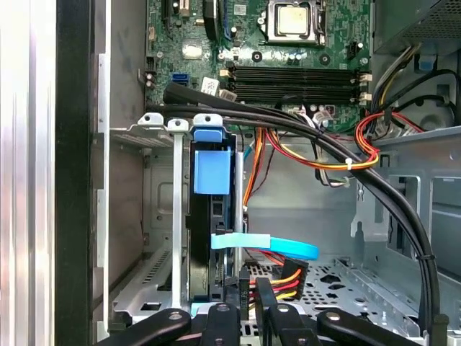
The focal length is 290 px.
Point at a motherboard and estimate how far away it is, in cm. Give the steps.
Position in the image: (253, 52)
Edges: (146, 63), (369, 66)
Size in the image = sqrt((369 - 146)^2 + (66 - 63)^2) = 223 px
Real size ≈ 24.2 cm
Depth = focal length * real size / size in the image = 290 * 24.2 / 223 = 31.5 cm
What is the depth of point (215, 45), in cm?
30.8
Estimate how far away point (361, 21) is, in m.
0.312
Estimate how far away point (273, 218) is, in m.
0.330
